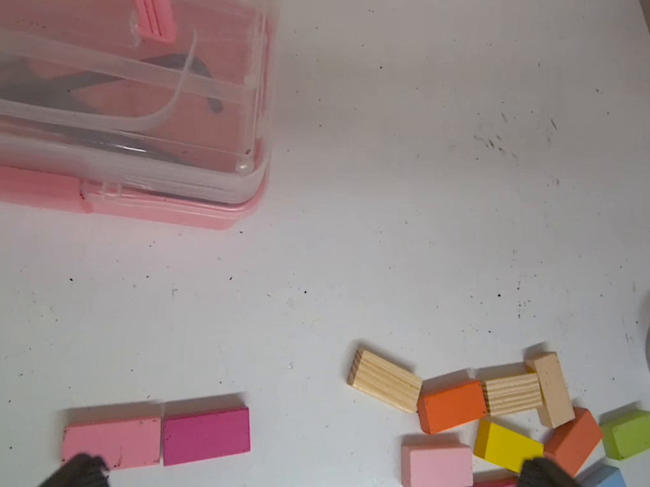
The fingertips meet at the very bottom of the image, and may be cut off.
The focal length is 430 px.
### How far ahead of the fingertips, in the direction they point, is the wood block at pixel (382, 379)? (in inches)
7.9in

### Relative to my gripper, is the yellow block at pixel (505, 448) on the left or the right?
right

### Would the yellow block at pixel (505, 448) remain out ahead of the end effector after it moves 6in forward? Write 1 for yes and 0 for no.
1

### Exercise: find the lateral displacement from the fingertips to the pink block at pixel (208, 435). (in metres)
left by 0.075m

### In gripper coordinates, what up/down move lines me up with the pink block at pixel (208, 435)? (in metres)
down by 0.165m

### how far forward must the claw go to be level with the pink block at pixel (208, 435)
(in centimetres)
14.7cm

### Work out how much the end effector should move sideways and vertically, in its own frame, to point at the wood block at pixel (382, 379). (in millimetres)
right by 56mm, down by 168mm

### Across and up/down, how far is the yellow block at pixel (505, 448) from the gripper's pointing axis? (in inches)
right by 6.5in, down by 9.2in

